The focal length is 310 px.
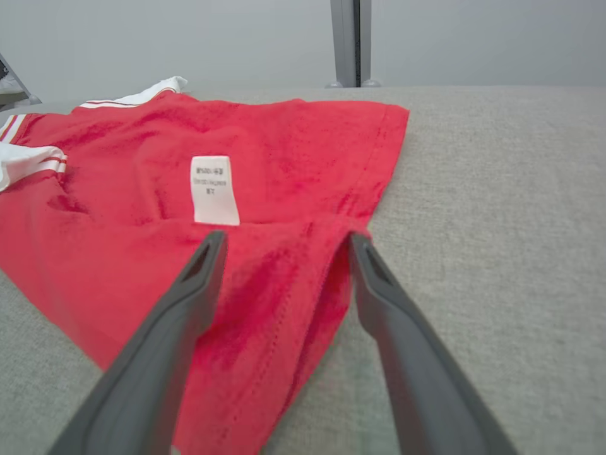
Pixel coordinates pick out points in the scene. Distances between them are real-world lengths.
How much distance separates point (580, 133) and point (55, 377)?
13.61 inches

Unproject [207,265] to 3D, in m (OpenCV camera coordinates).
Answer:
(-0.027, 0.011, 0.087)

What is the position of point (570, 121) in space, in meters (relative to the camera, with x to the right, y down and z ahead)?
(0.195, -0.077, 0.222)

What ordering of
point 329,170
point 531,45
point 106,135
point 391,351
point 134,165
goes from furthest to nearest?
point 531,45
point 106,135
point 134,165
point 329,170
point 391,351

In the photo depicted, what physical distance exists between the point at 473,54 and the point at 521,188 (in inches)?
16.86

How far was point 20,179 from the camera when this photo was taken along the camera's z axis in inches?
9.56

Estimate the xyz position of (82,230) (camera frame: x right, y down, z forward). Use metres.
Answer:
(-0.141, 0.002, 0.189)

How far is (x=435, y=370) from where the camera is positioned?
0.064 meters

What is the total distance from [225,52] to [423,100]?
49.3 cm

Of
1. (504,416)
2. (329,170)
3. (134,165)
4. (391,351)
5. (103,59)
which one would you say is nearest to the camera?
(391,351)

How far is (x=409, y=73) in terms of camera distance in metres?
0.541

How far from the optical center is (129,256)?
0.172 meters

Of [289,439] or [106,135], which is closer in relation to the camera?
[289,439]

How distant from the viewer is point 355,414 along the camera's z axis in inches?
4.55

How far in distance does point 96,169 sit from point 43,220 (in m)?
0.085

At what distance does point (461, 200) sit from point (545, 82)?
474 millimetres

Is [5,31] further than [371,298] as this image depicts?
Yes

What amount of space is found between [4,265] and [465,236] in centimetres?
28.2

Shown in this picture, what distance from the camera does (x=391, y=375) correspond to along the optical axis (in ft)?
0.237

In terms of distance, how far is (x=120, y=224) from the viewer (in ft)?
0.661

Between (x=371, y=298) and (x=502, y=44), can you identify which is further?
(x=502, y=44)

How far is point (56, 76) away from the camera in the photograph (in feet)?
2.655

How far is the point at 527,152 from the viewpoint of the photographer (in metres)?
0.200
